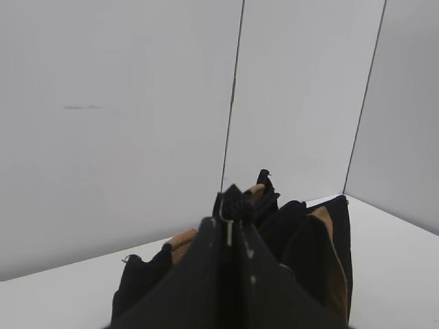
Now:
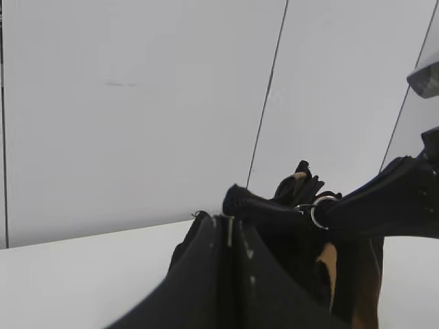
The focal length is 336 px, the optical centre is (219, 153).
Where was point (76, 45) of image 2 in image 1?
[26, 74]
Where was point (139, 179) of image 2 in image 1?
[106, 204]
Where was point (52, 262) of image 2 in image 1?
[18, 301]
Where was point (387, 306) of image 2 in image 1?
[362, 304]
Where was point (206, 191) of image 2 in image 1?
[177, 208]
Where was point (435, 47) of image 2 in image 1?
[384, 48]
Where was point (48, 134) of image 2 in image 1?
[3, 167]
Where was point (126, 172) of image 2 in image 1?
[91, 198]
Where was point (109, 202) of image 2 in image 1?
[76, 231]
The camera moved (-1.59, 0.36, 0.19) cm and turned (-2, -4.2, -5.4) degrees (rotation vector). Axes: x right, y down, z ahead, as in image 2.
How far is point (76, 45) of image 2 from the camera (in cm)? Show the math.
Match in image 1: (26, 74)
Lens distortion: small
With the camera's turn undone = (26, 74) rotated by (2, 4.2, 5.4) degrees = (64, 48)
Parallax in x = 64 - 76 = -12 px
Pixels from centre = 64 - 219 = -155 px
Depth = (focal length × move right - pixels from centre × move ahead) / parallax = (336 × (-1.59) - (-155) × 0.19) / (-12) = (-534.24 - (-29.45)) / (-12) = -504.79 / (-12) = 42.1 cm
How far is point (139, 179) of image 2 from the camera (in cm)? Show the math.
Match in image 1: (106, 204)
Lens distortion: small
With the camera's turn undone = (106, 204) rotated by (2, 4.2, 5.4) degrees = (130, 182)
Parallax in x = 130 - 139 = -9 px, too small to triangulate
Estimated depth ≈ 54.0 cm
